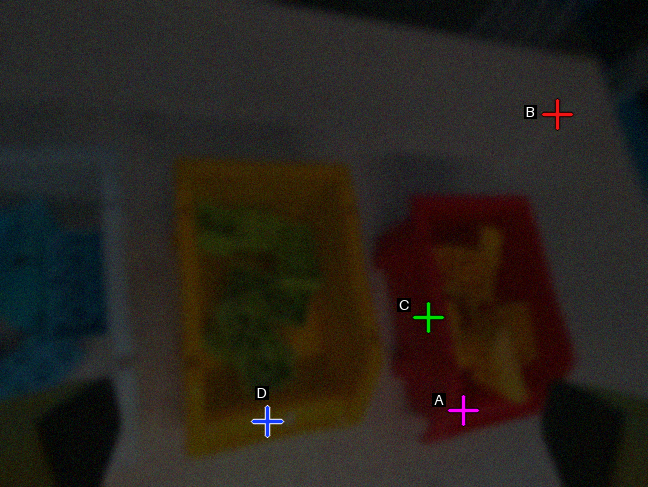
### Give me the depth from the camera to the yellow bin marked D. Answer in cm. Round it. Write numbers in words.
Twenty-eight centimetres

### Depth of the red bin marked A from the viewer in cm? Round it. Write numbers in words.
Thirty-three centimetres

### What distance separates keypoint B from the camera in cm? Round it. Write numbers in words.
Fifty-six centimetres

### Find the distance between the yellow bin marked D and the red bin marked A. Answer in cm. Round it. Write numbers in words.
Fifteen centimetres

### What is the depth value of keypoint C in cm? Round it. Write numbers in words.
Thirty-three centimetres

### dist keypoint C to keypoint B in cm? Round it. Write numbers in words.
Thirty-eight centimetres

